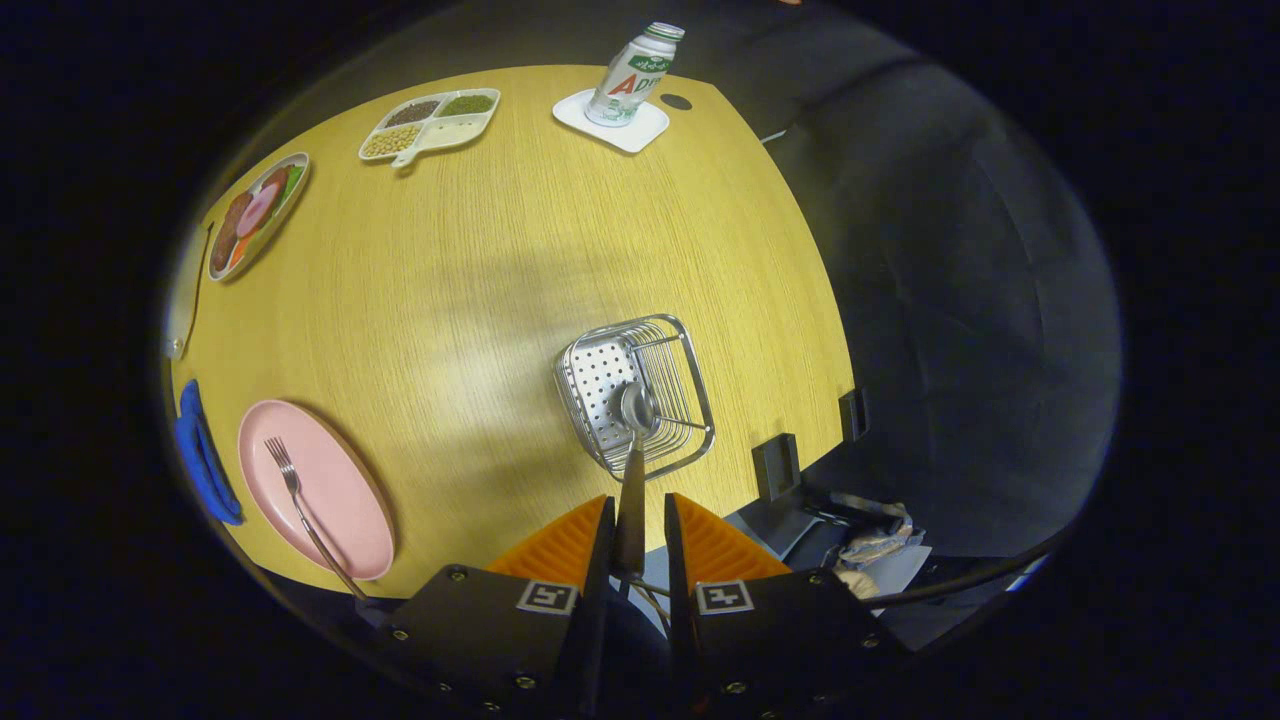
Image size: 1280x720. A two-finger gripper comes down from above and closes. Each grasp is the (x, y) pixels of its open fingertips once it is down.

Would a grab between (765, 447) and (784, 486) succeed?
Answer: No

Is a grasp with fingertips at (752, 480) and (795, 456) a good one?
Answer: Yes

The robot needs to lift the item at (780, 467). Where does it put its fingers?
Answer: [[746, 479], [799, 449]]

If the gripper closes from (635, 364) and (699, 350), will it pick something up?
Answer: Yes

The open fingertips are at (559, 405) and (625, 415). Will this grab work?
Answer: No

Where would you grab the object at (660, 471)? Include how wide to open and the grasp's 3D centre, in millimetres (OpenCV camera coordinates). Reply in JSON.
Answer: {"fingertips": [[642, 383], [703, 353]], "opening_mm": 54, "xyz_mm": [17, -4, 225]}

